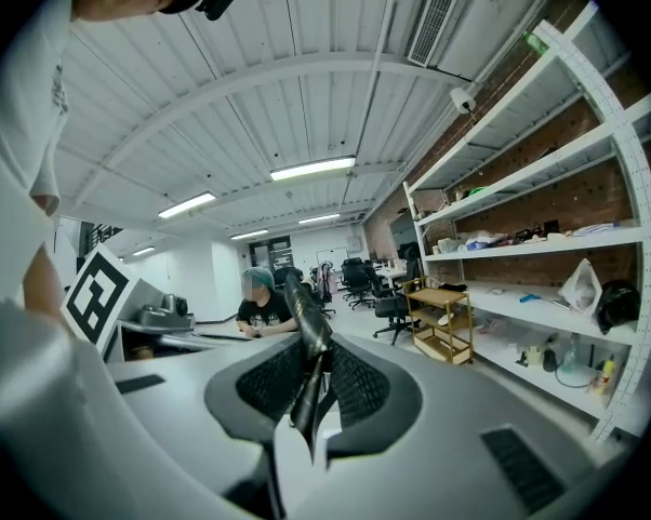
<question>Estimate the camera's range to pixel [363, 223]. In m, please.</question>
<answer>5.14</answer>
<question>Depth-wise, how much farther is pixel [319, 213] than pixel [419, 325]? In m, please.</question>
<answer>2.65</answer>
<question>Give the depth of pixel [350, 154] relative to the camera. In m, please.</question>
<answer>2.43</answer>
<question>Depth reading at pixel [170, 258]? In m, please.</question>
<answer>3.90</answer>
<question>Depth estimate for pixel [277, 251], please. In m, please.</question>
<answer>4.93</answer>
